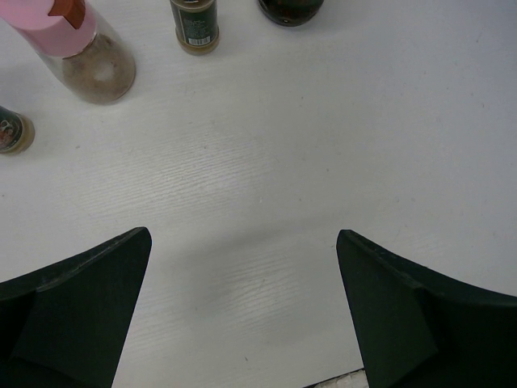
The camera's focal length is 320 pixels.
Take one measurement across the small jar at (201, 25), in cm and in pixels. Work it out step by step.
Actual span ≈ 3.4 cm
Edges: (176, 28), (217, 24)
Span in the image = √((217 - 176)² + (28 - 24)²) = 41 px
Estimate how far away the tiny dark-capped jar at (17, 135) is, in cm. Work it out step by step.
Actual span ≈ 3.3 cm
Edges: (17, 113), (17, 153)
Span in the image = 153 - 113 = 40 px
Distance = focal length × actual span / span in the image = 320 × 3.3 / 40 = 26.4 cm
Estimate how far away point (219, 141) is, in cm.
29.3
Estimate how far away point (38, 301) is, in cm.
7.3
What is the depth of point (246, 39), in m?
0.299
